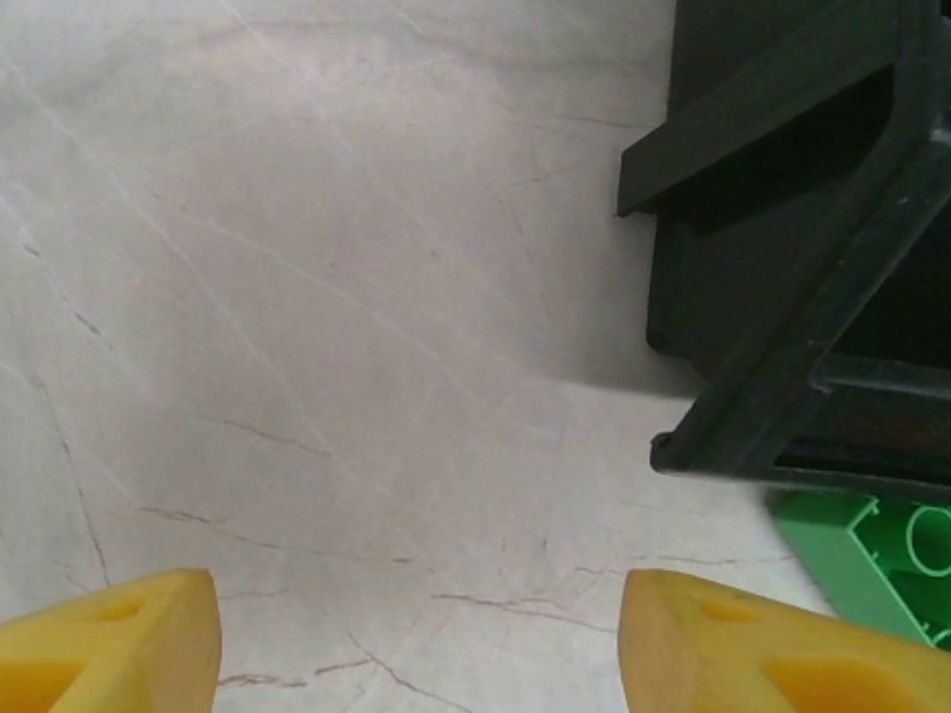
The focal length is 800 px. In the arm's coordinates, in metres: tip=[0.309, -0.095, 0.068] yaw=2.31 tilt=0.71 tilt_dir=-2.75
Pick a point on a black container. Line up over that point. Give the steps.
Black container: pixel (866, 288)
Spot straight below the gripper: (337, 570)
Offset right in the picture ≈ 0.056 m
Offset up in the picture ≈ 0.039 m
Picture right, in the arm's axes = (cos(yaw), sin(yaw)) = (cos(2.31), sin(2.31)) = (-0.674, 0.739)
Picture up, in the arm's axes = (-sin(yaw), cos(yaw)) = (-0.739, -0.674)
Move = offset right · picture right + offset up · picture up = 0.056 · (-0.674, 0.739) + 0.039 · (-0.739, -0.674) = (-0.067, 0.015) m
New position = tip + move = (0.309, -0.095) + (-0.067, 0.015) = (0.242, -0.080) m
Length of the move = √((-0.067)² + 0.015²) = 0.069 m
Lined up already (within 0.02 m)? 0.069 ≥ 0.02, so no
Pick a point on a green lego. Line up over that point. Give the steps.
Green lego: pixel (947, 579)
Spot straight below the gripper: (337, 570)
Offset right in the picture ≈ 0.113 m
Offset up in the picture ≈ -0.004 m
Picture right, in the arm's axes = (cos(yaw), sin(yaw)) = (cos(2.31), sin(2.31)) = (-0.674, 0.739)
Picture up, in the arm's axes = (-sin(yaw), cos(yaw)) = (-0.739, -0.674)
Move = offset right · picture right + offset up · picture up = 0.113 · (-0.674, 0.739) + (-0.004) · (-0.739, -0.674) = (-0.073, 0.086) m
New position = tip + move = (0.309, -0.095) + (-0.073, 0.086) = (0.236, -0.009) m
Length of the move = √((-0.073)² + 0.086²) = 0.113 m
Lined up already (within 0.02 m)? 0.113 ≥ 0.02, so no
